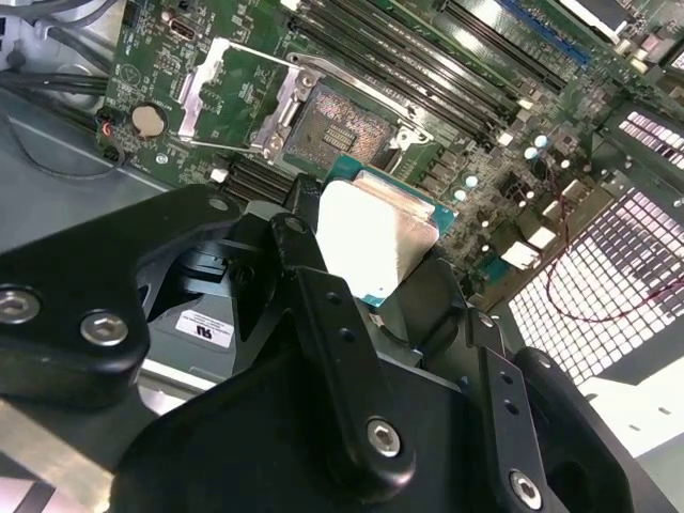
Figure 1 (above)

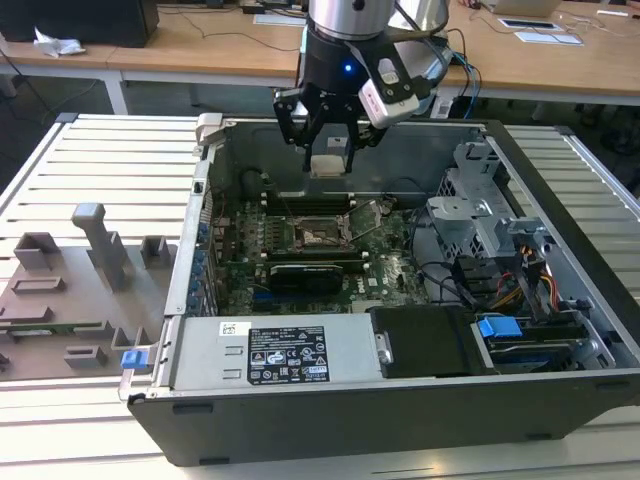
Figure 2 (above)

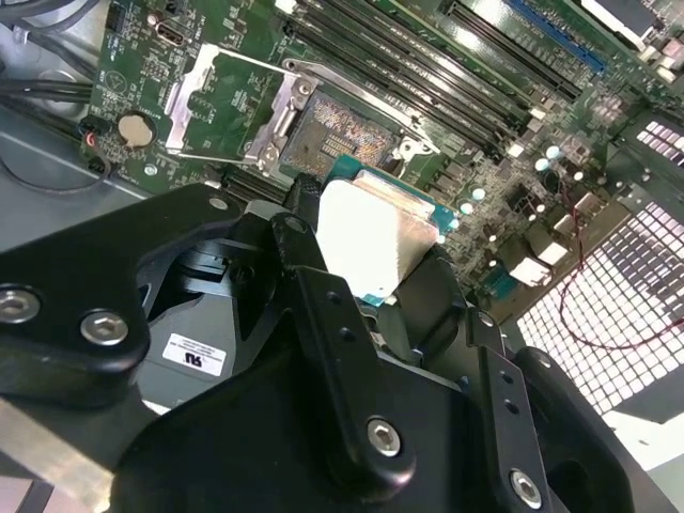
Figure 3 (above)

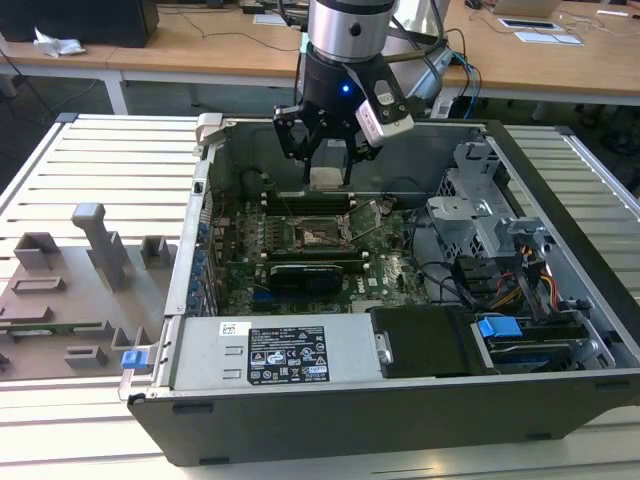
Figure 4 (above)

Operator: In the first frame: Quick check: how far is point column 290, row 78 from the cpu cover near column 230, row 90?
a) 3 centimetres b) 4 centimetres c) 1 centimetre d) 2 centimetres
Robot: b) 4 centimetres
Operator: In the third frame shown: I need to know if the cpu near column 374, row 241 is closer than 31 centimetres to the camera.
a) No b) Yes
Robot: b) Yes
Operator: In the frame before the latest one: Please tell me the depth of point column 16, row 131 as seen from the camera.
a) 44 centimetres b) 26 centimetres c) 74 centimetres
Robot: b) 26 centimetres
